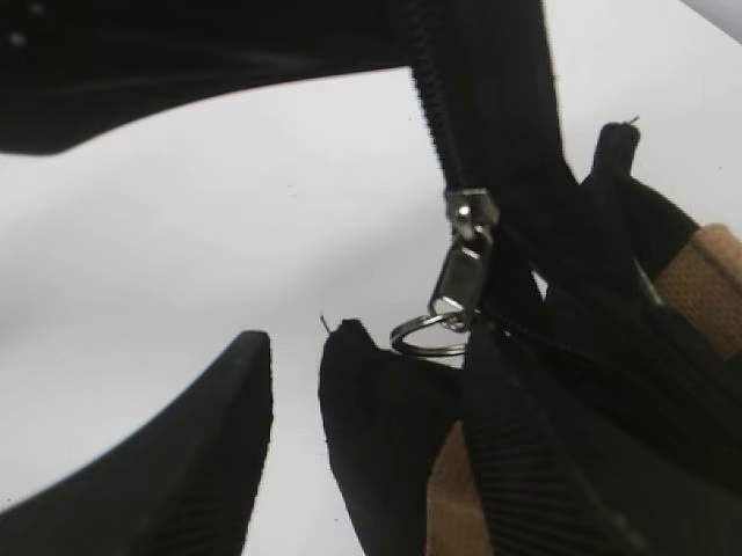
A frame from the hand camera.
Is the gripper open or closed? Open
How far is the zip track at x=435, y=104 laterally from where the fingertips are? 1.2 centimeters right.
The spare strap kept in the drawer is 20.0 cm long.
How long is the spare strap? The spare strap is 20.0 cm long.
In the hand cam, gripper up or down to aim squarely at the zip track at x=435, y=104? Direction: up.
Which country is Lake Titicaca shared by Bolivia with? Peru
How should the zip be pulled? Gently, along its track
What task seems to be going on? Probably working a zip
